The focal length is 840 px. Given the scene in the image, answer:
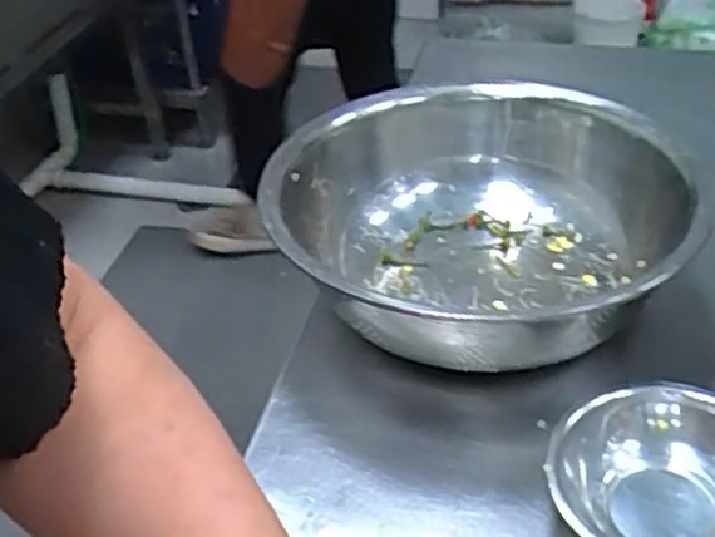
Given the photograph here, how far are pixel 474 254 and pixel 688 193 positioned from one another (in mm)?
233

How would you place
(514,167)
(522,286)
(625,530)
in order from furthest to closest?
(514,167)
(522,286)
(625,530)

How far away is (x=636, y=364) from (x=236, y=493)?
0.473 m

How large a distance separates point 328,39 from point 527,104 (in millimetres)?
1314

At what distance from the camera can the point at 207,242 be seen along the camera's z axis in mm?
2329

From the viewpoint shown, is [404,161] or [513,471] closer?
[513,471]

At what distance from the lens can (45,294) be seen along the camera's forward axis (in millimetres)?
309

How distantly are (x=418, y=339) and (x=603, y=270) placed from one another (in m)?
0.231

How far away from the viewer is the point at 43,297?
307mm

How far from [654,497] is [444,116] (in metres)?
0.453

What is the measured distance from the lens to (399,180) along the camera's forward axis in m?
0.836

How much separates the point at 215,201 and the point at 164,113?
1.287 feet

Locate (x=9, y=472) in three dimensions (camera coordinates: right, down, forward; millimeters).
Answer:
(-131, 78, 334)

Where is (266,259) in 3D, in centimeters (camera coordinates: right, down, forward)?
(-23.2, -2.3, 224.7)

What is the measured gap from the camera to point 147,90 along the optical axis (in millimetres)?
2614

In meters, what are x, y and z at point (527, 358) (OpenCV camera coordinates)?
(0.137, 0.072, 0.665)

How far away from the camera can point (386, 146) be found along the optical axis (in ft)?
2.712

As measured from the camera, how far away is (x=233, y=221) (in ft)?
7.889

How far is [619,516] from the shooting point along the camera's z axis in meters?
0.575

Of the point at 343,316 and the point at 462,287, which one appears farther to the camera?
the point at 462,287

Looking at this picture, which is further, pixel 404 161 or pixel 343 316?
pixel 404 161

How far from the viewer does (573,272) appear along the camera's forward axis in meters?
0.813

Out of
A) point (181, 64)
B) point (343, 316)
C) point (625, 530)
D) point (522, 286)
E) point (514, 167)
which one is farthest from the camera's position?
point (181, 64)
